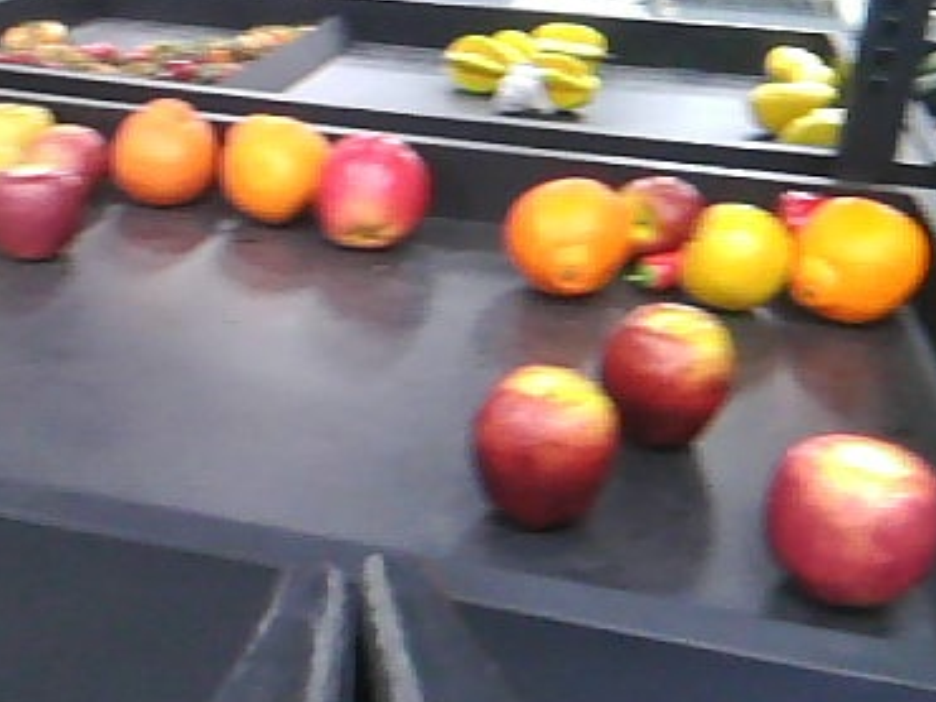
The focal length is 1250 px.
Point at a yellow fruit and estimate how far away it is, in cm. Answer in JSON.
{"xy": [740, 248], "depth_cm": 93.0}
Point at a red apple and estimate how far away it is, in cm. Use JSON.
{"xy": [856, 506], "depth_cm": 57.5}
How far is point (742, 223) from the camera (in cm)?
93.7
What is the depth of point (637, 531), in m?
0.66
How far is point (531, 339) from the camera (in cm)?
89.8
